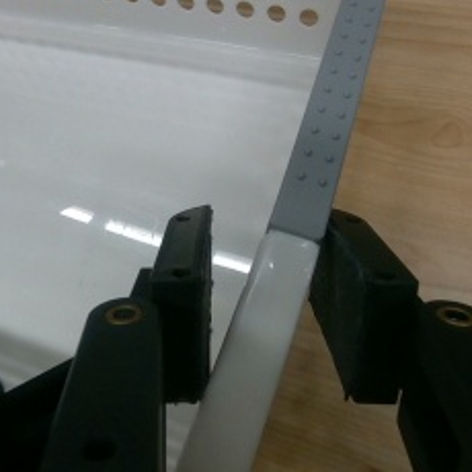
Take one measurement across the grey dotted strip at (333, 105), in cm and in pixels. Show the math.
Real span ≈ 1.1 cm
Edge pixels: (311, 99), (356, 113)
Span in pixels = sqrt((356 - 311)^2 + (113 - 99)^2) = 47 px
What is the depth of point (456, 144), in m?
0.19
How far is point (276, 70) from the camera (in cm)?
21.4
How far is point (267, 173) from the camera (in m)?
0.19
